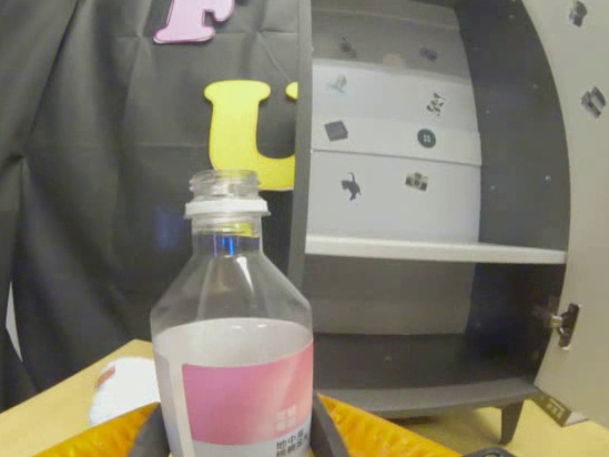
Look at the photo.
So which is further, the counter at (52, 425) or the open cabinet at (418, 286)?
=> the open cabinet
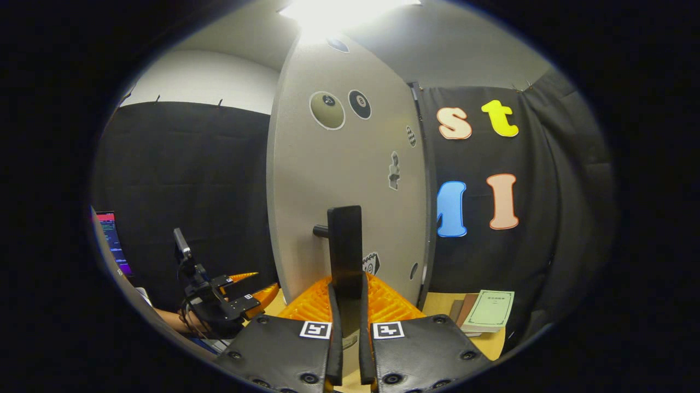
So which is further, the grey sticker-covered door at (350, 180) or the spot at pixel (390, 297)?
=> the grey sticker-covered door at (350, 180)
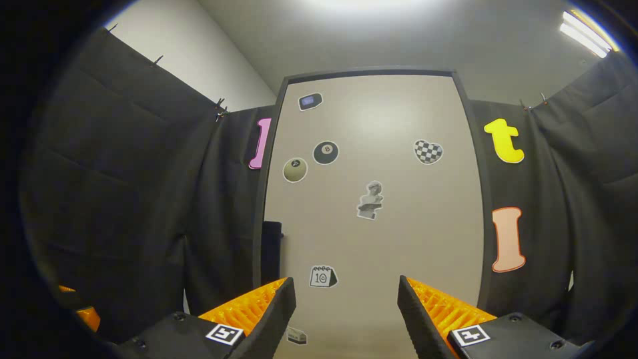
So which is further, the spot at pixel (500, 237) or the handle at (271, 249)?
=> the spot at pixel (500, 237)
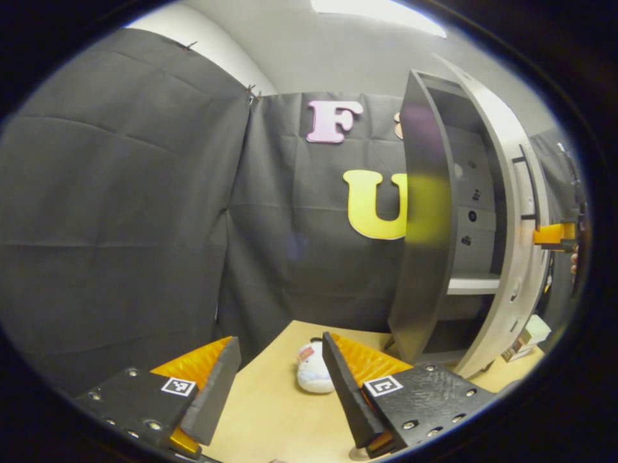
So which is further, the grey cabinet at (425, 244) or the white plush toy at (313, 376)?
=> the grey cabinet
